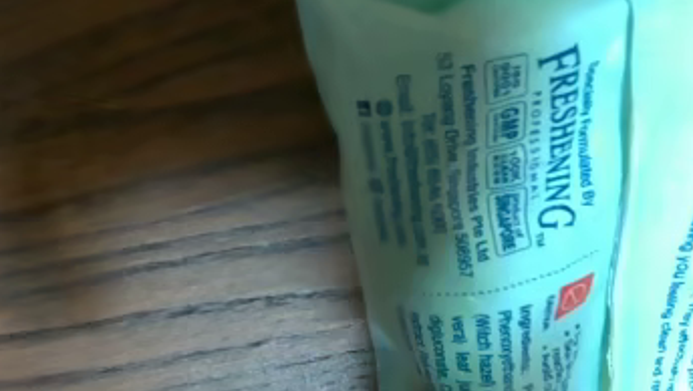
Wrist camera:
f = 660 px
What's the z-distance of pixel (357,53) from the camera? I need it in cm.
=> 7.9cm.
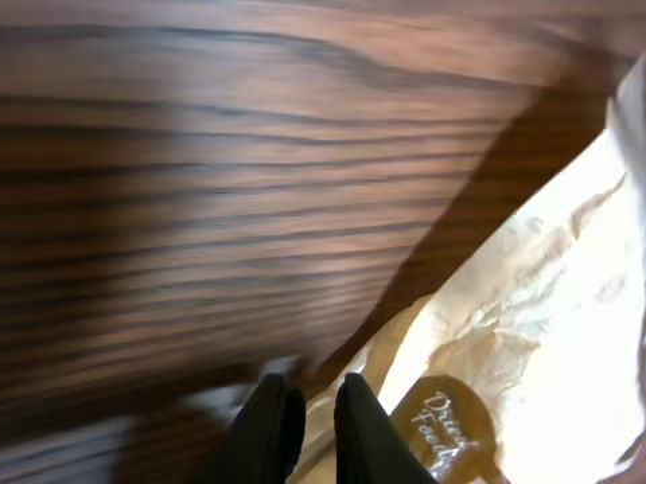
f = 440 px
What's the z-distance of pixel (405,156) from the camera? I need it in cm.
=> 10.8cm.
